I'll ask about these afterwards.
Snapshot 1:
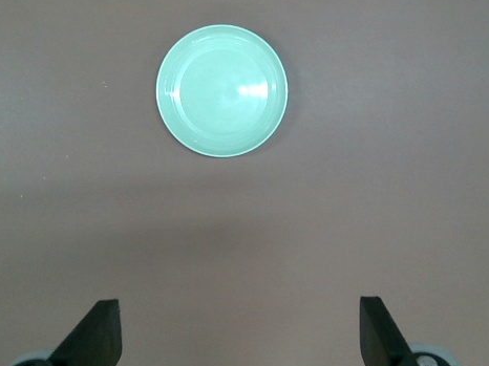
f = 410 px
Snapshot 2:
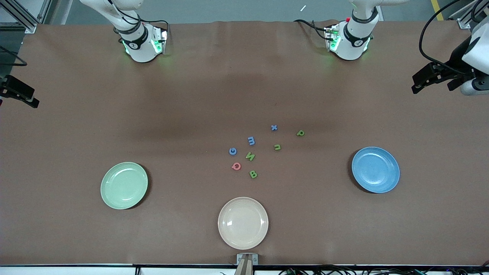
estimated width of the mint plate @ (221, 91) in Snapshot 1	8 in
